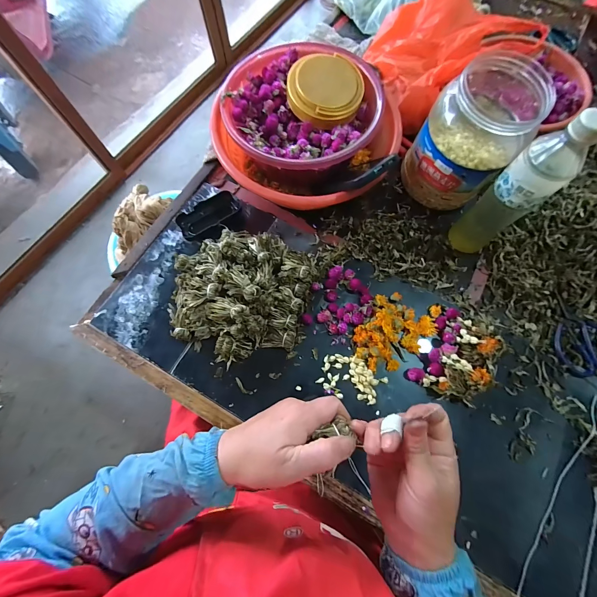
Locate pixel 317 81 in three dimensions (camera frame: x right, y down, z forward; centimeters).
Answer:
(2.8, -32.9, 42.7)

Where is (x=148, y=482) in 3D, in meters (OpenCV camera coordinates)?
(-0.134, 0.165, 0.251)

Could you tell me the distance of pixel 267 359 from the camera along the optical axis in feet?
1.392

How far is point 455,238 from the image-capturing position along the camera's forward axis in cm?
48.2

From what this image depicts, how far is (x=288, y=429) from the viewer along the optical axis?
24.6 centimetres

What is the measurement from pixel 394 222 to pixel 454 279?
14.1 cm

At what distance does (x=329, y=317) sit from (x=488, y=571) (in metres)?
0.370

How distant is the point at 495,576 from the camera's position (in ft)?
1.123

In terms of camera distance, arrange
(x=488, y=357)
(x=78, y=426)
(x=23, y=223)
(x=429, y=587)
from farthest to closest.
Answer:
1. (x=23, y=223)
2. (x=78, y=426)
3. (x=488, y=357)
4. (x=429, y=587)

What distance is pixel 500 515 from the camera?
371 millimetres

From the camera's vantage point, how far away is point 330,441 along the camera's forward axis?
23.8 cm

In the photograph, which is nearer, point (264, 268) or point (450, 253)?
point (264, 268)

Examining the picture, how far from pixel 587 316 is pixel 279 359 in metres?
0.486

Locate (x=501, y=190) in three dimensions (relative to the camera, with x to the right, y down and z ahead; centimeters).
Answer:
(26.5, -14.1, 36.6)

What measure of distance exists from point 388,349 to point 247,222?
0.415m

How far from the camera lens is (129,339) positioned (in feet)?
1.428

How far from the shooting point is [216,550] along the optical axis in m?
0.233

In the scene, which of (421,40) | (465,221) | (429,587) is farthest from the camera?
(421,40)

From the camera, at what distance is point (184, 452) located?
9.81 inches

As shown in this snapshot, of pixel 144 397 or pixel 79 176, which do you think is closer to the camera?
pixel 144 397

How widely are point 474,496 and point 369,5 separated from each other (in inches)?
38.13

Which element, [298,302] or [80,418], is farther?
[80,418]

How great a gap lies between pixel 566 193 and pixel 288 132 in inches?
18.52
